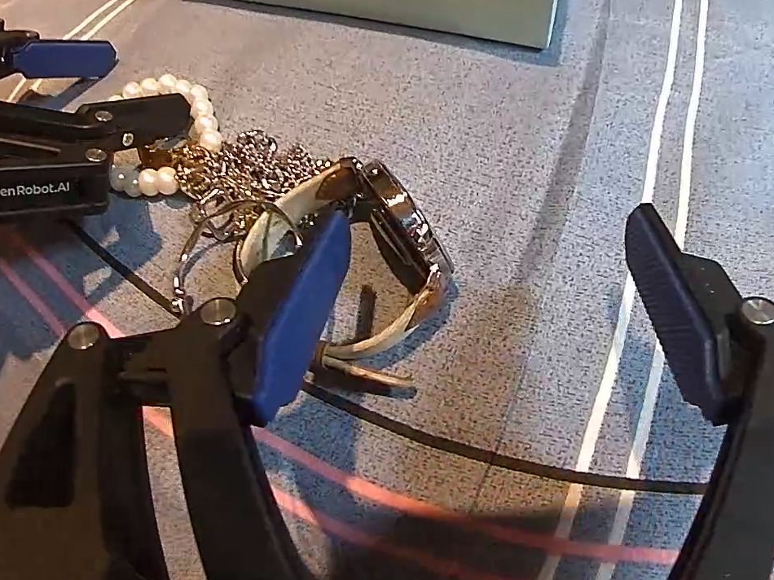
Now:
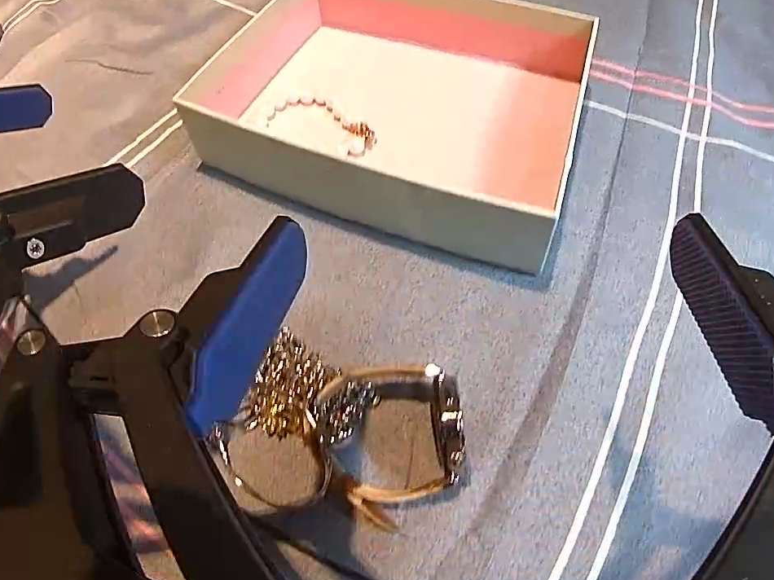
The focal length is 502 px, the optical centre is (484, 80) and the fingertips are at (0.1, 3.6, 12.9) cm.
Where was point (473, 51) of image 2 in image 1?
out of view
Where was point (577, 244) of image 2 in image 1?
[583, 24]
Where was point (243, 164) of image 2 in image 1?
out of view
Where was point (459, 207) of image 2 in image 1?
out of view
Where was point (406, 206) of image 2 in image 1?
out of view
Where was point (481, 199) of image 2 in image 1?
out of view
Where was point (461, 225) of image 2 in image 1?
out of view
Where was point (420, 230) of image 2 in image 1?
[417, 9]
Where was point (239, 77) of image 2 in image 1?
out of view
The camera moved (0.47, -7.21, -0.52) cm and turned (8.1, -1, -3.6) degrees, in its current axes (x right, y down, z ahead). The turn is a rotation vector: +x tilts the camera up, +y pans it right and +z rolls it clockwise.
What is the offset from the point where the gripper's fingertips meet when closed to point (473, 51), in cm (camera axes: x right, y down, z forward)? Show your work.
In image 1: out of view, so can't triangulate
Depth ≈ 33.9 cm
Right of the camera = (x - centre x) * depth / focal length = (473 - 484) * 33.9 / 502 = -0.7 cm
Down from the camera = (y - centre y) * depth / focal length = (51 - 80) * 33.9 / 502 = -2.0 cm
From the fingertips = (right, down, depth) - fingertips = (-0.7, -2.0, 33.9) - (0.1, 3.6, 12.9) = (-0.8, -5.6, 21.0) cm
Would the fingertips close on that exact spot? no
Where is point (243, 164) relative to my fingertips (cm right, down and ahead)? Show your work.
In image 1: out of view, so can't triangulate
Depth ≈ 23.7 cm
Right of the camera ≈ -12.5 cm
Down from the camera ≈ 4.4 cm
From the fingertips = (right, down, depth) - fingertips = (-12.5, 4.4, 23.7) - (0.1, 3.6, 12.9) = (-12.6, 0.8, 10.8) cm
Would the fingertips close on that exact spot? no
